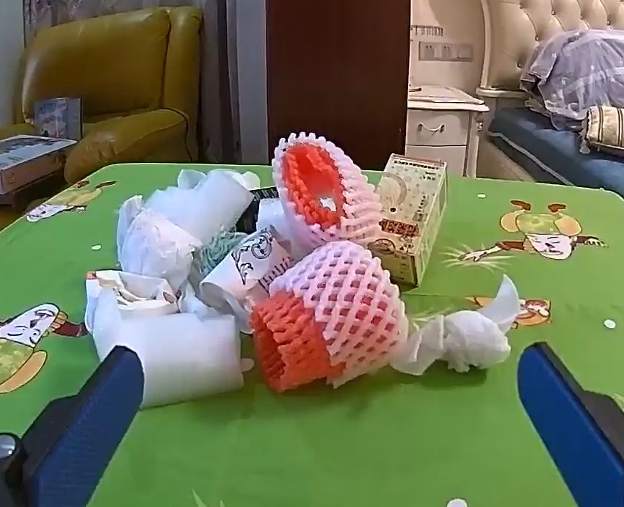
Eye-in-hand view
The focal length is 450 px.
I'd like to know the distance between the surface at [538, 334] and the surface at [332, 243]. Use cm. Format: JSON
Answer:
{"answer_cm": 17}
I'd like to know the distance between the paper cup at [252, 269] and the small yellow carton at [410, 218]. Use cm. Format: JSON
Answer:
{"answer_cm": 13}
I'd like to know the distance between the surface at [115, 298] and the surface at [569, 247]. Use cm. Format: JSON
Answer:
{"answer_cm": 41}
I'd like to know the distance between the surface at [217, 467] and the surface at [357, 345]. Use cm. Format: JSON
Answer:
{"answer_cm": 10}
between the small yellow carton at [410, 218] and the paper cup at [252, 269] which is further from camera
Format: JSON
Answer:
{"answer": "small yellow carton"}
Determine whether the surface at [332, 243] is located at a distance greater than 20 cm from the camera. Format: JSON
Answer:
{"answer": true}
From this vantage point, how far off is the surface at [115, 298], in cm? Format: JSON
Answer:
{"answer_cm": 27}
